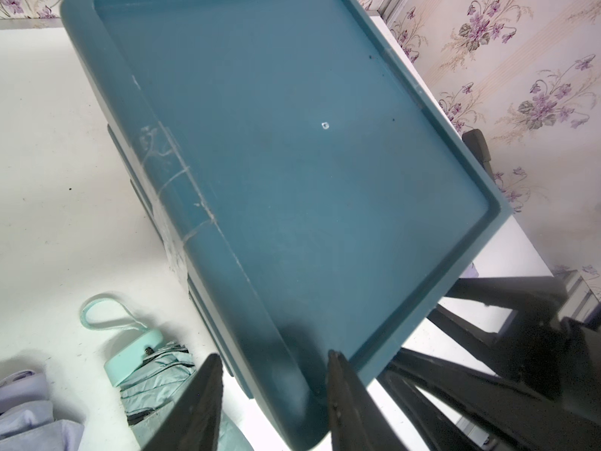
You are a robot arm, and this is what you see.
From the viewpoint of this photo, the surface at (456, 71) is 65.0 centimetres away.
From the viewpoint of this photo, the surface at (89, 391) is 23.0 centimetres away.
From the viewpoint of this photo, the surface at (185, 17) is 12.8 centimetres away.
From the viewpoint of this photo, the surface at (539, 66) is 54.9 centimetres away.
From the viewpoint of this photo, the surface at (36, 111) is 28.4 centimetres away.
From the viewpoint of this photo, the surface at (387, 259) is 13.9 centimetres away.
